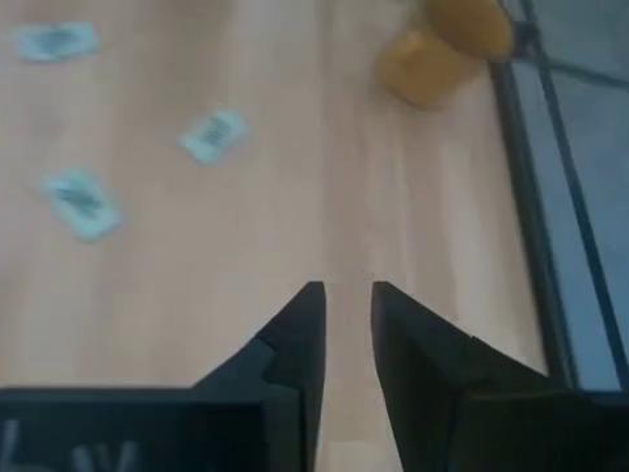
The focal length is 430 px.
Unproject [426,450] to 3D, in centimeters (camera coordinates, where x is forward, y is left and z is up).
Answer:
(6.6, -1.7, -3.3)

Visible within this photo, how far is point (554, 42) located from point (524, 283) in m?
2.56

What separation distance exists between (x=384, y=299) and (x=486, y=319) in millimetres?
386

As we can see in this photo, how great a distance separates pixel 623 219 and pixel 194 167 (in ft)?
7.93

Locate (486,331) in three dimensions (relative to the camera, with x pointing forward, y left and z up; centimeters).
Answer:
(43.6, -17.5, -9.7)

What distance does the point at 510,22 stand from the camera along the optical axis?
0.47 metres

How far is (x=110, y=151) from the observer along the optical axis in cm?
35.3

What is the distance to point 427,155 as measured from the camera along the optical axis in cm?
48.3

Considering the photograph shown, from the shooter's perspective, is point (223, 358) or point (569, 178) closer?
point (223, 358)

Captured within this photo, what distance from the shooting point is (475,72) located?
44.2cm

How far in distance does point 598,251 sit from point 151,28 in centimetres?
219.8

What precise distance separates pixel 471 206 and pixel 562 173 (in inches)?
76.46

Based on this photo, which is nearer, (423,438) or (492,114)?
(423,438)

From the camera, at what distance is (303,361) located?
65 mm

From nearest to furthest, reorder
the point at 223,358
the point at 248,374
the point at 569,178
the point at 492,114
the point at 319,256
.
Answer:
the point at 248,374 → the point at 223,358 → the point at 319,256 → the point at 492,114 → the point at 569,178

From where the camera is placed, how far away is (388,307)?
0.09 meters

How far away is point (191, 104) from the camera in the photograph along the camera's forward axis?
1.298 feet

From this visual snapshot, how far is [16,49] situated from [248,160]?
21.7cm

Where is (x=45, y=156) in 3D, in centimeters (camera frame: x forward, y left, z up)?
(33.2, 21.6, 6.4)

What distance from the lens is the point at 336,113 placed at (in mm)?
455

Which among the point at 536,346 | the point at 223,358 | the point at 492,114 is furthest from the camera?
the point at 492,114

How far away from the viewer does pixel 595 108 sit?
238.0cm

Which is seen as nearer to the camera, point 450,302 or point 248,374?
point 248,374
